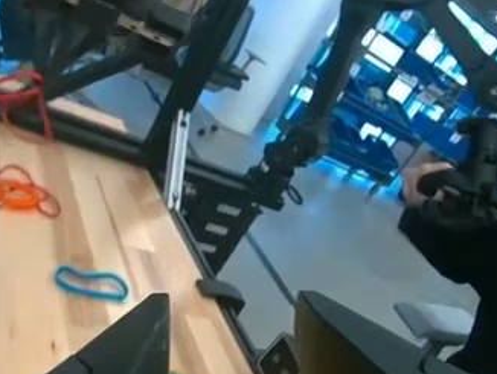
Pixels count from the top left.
Suppose two grippers wait at opposite side edges of the image. Which one, right or left, has the longer reach to the blue clip at (66, 270)?
right
If someone wants the gripper to back off from the blue clip at (66, 270), which way, left or right, should they move it in the camera's view?
right
